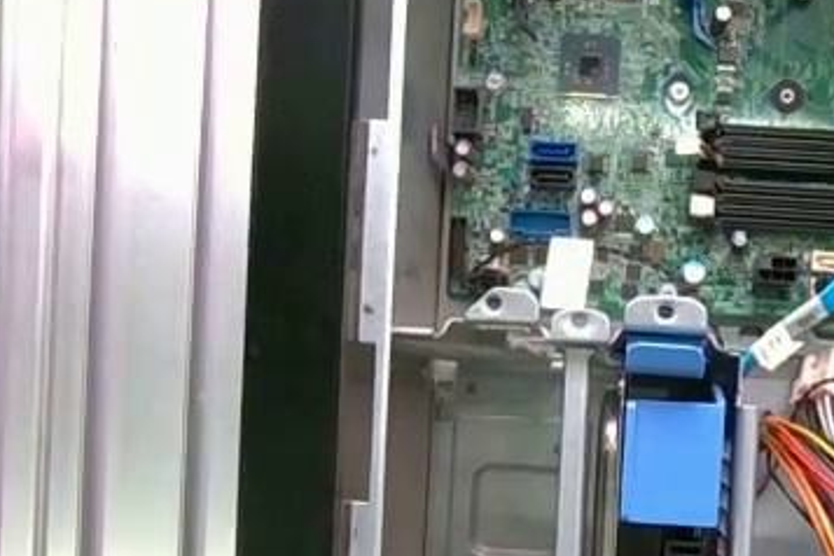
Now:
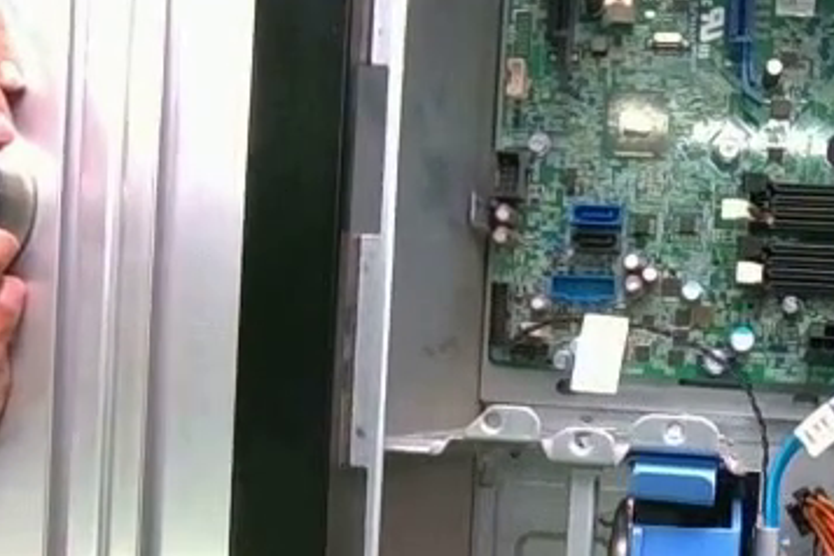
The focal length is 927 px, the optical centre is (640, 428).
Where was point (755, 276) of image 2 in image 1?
[707, 209]
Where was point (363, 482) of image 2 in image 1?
[372, 358]
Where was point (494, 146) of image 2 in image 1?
[451, 83]
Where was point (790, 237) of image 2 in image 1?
[738, 175]
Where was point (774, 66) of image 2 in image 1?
[723, 13]
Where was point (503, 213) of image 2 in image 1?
[462, 148]
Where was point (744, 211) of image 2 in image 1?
[696, 148]
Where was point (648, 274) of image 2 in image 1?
[603, 208]
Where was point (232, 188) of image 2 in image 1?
[178, 124]
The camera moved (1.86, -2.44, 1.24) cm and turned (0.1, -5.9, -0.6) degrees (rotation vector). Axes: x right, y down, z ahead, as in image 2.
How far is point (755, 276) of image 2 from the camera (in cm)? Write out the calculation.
In image 1: (707, 209)
Lens distortion: small
Corrected for the turn = (707, 209) rotated by (-0.1, 5.9, 0.6) degrees = (806, 209)
Parallax in y = 209 - 276 = -67 px
Pixels from centre = 209 - 428 = -219 px
Depth = (focal length * move down - pixels from centre * move ahead) / parallax = (927 * (-2.44) - (-219) * 1.24) / (-67) = (-2261.88 - (-271.56)) / (-67) = -1990.32 / (-67) = 29.7 cm
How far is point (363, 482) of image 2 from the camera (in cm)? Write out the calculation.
In image 1: (372, 358)
Lens distortion: small
Corrected for the turn = (372, 358) rotated by (-0.1, 5.9, 0.6) degrees = (474, 359)
Parallax in y = 359 - 482 = -123 px
Pixels from centre = 359 - 428 = -69 px
Depth = (focal length * move down - pixels from centre * move ahead) / parallax = (927 * (-2.44) - (-69) * 1.24) / (-123) = (-2261.88 - (-85.56)) / (-123) = -2176.32 / (-123) = 17.7 cm
